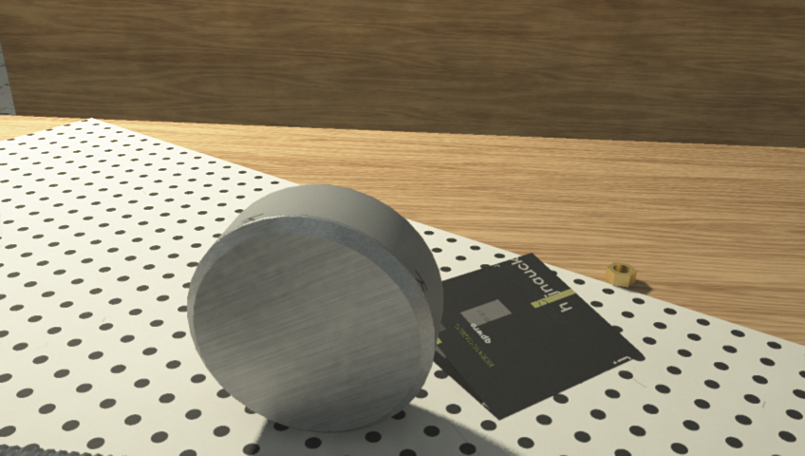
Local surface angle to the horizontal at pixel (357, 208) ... 17 degrees
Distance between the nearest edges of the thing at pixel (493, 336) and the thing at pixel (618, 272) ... 0.033 metres
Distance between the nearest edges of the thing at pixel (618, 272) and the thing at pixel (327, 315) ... 0.130 metres
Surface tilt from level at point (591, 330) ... 13 degrees
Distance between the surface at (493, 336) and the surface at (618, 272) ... 0.092 metres
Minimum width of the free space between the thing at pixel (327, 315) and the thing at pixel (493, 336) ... 0.021 metres
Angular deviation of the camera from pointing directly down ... 64 degrees
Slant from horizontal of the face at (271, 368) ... 90 degrees
